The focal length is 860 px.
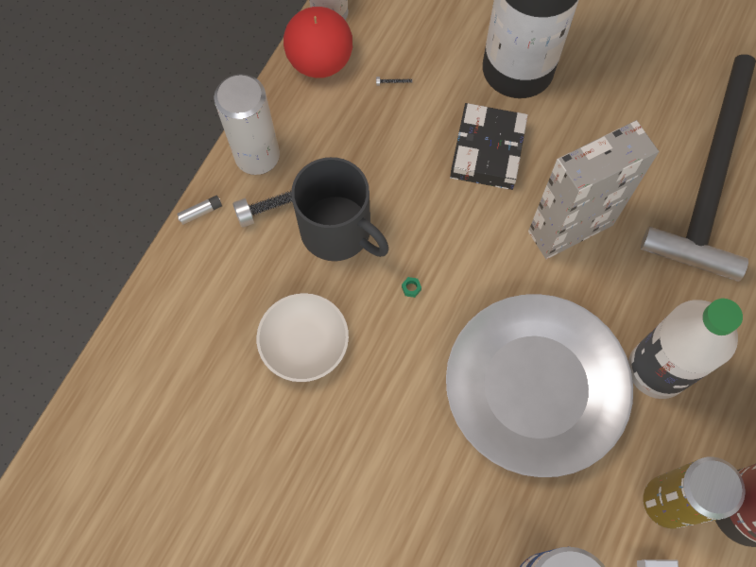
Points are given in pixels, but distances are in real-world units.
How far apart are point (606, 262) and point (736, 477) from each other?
0.958 ft

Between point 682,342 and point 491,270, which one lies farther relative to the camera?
point 491,270

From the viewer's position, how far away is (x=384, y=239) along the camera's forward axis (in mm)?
893

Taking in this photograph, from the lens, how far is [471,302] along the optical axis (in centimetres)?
94.5

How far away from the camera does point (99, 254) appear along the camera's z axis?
1685 mm

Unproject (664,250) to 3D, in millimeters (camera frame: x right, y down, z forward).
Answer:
(314, -36, 942)

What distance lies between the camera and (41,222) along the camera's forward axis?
5.607ft

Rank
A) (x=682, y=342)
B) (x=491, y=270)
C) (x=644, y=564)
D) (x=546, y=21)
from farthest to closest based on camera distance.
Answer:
(x=491, y=270), (x=546, y=21), (x=644, y=564), (x=682, y=342)

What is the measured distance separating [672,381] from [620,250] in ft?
0.597

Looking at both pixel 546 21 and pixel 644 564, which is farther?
pixel 546 21

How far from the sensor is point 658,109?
3.363 ft

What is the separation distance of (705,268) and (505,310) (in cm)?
22.7

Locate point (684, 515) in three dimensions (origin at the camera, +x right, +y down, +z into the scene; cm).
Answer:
(27.7, 21.0, 77.7)

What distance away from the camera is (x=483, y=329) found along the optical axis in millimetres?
918

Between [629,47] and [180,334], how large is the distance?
2.095ft

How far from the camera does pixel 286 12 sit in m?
1.873

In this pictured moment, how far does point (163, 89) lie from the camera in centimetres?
181.0

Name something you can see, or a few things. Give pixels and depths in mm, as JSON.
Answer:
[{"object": "can", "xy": [248, 123], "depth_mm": 887}, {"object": "mug", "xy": [335, 203], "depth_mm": 982}]
